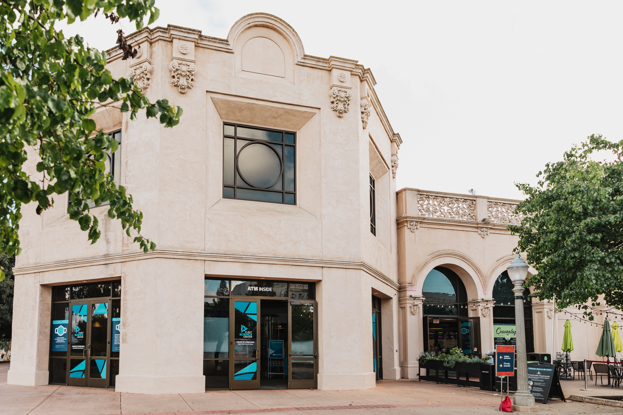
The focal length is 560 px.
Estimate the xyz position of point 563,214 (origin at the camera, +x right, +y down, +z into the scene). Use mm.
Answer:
(6879, 180, 15359)

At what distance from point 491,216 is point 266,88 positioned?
39.9 feet

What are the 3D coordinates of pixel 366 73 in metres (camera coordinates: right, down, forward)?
(1.69, -4.12, 17.33)

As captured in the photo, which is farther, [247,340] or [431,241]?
[431,241]

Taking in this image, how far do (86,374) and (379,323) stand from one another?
33.5ft

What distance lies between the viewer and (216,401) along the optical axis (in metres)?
12.5

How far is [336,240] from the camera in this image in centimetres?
1596

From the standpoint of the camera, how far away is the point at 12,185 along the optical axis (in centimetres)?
507

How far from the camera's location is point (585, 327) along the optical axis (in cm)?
2369

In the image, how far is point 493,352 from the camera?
18312 mm

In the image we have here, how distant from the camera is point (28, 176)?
213 inches

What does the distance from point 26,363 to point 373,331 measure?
416 inches

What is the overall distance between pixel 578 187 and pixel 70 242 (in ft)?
45.8

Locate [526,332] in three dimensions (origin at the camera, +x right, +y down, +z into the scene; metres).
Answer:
(9.06, 5.26, 23.70)

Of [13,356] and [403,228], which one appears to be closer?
[13,356]

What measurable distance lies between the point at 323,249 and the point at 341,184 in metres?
2.00

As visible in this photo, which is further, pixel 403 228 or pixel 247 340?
pixel 403 228

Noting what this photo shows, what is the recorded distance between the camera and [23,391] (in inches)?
560

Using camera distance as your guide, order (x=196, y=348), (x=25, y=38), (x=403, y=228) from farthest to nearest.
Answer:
(x=403, y=228), (x=196, y=348), (x=25, y=38)

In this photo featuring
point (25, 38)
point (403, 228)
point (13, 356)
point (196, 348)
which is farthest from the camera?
point (403, 228)

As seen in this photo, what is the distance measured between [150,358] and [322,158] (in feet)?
23.2

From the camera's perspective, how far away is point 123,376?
13.8m

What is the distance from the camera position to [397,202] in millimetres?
22844
